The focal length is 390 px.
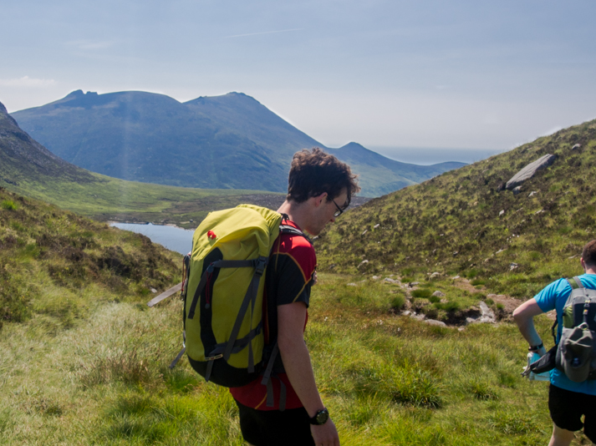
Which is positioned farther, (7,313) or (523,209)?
(523,209)

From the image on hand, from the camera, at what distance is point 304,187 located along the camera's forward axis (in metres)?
2.34

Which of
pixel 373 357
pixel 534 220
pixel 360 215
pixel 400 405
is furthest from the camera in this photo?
pixel 360 215

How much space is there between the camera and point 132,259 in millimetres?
13763

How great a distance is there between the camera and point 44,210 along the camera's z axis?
16153mm

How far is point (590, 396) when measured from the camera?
10.4 ft

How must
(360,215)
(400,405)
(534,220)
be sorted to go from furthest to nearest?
(360,215) > (534,220) > (400,405)

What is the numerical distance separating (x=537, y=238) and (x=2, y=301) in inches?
810

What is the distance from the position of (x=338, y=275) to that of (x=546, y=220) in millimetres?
10788

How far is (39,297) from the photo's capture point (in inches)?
300

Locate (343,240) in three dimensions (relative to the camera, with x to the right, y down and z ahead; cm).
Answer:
(359, 154, 3356)

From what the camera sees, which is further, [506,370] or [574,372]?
[506,370]

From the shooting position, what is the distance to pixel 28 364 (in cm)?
499

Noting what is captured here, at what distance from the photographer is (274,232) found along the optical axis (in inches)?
79.2

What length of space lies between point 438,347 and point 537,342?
3948mm

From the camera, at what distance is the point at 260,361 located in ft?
6.51

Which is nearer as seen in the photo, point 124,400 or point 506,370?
point 124,400

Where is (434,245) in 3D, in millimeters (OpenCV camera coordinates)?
(8229, 1452, 25442)

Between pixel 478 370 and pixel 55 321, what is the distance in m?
7.44

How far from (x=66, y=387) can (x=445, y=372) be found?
17.0ft

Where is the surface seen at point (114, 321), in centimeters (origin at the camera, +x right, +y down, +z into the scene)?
(-337, 182, 683)

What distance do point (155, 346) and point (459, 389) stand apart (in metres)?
4.24

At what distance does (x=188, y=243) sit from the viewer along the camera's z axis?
40253mm
